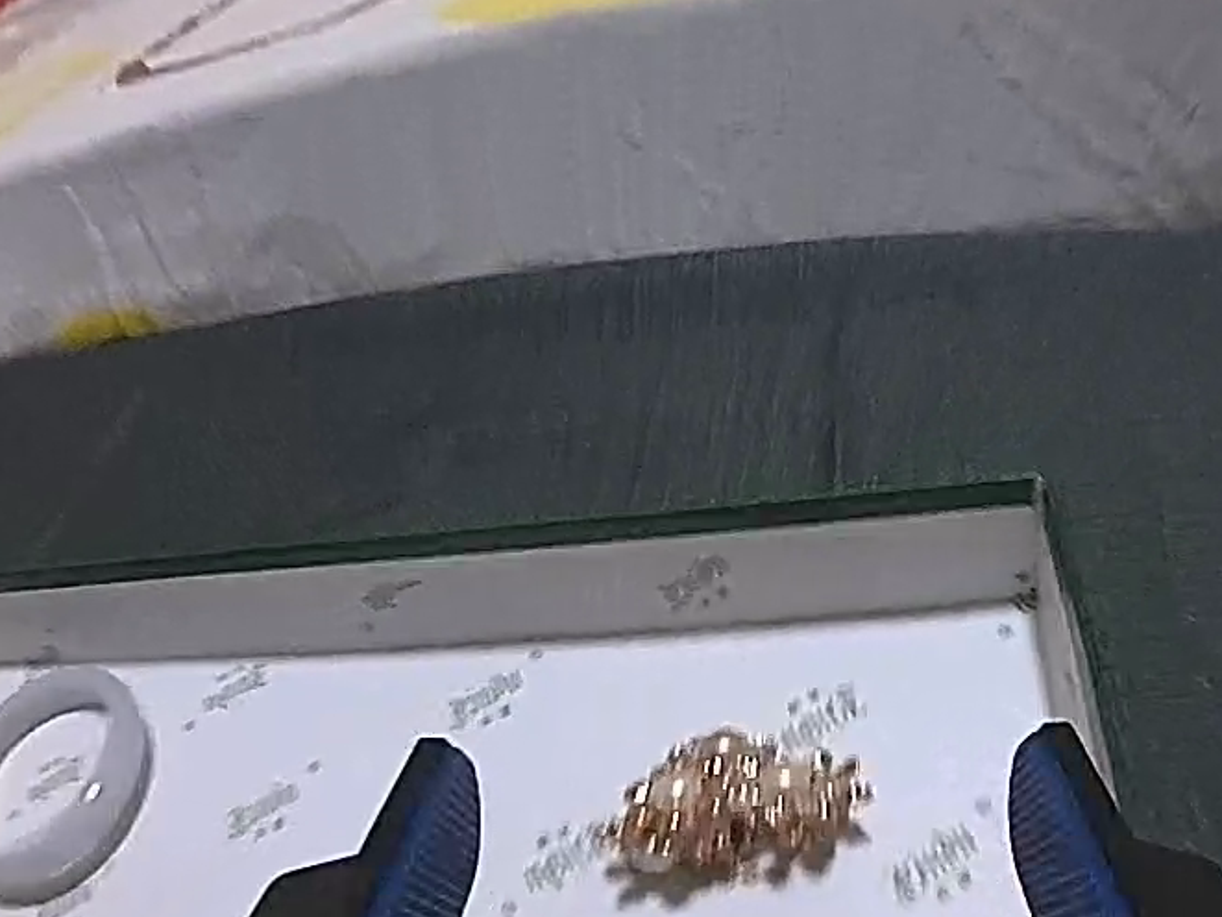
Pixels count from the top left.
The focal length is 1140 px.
What width must the gripper clear to close on the object seen at <740, 803>? -> 30 millimetres
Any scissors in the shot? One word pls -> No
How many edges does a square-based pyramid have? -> 8 edges
I'm curious how long the object seen at <740, 803> is. -> 52 millimetres
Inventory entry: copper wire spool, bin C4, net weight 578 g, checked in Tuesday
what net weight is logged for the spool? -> 578 g
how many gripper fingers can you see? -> Two gripper fingers are visible.
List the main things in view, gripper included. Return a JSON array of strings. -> ["white ring-shaped object", "shiny gold-brown cluster", "shallow white box with grey print", "dark green surface", "blue and black gripper fingers"]
